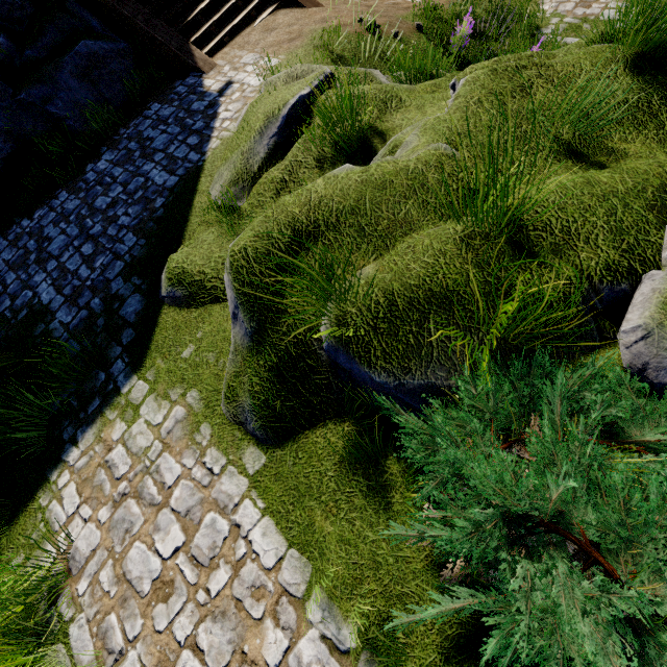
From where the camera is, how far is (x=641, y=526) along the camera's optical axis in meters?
1.62

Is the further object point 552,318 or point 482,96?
point 482,96

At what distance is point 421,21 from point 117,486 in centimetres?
1124

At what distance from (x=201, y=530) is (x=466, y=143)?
174 inches

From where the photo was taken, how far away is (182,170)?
5988 millimetres

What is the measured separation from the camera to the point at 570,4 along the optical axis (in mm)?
7934

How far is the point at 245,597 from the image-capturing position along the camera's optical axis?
264 cm

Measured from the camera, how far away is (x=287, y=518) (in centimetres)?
280

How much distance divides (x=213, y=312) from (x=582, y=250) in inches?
153

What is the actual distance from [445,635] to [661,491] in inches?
61.2

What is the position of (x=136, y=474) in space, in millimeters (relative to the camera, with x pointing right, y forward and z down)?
(-2090, 3529, 1494)

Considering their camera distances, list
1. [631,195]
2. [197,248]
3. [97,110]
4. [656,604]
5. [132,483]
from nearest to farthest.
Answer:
1. [656,604]
2. [631,195]
3. [132,483]
4. [197,248]
5. [97,110]

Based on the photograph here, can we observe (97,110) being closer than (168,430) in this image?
No

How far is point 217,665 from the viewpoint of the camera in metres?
2.50

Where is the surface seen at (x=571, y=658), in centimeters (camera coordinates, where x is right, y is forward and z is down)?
(109, 152, 148)

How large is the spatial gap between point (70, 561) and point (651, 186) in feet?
20.9

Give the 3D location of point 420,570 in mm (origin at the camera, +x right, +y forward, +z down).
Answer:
(613, 2350, 1670)

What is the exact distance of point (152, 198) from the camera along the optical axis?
19.3 feet

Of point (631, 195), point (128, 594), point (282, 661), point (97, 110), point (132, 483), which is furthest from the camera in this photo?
point (97, 110)

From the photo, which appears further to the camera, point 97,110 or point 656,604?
point 97,110

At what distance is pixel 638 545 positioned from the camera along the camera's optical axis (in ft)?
5.42

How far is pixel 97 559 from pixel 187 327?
2523 mm

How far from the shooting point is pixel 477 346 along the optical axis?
8.32ft
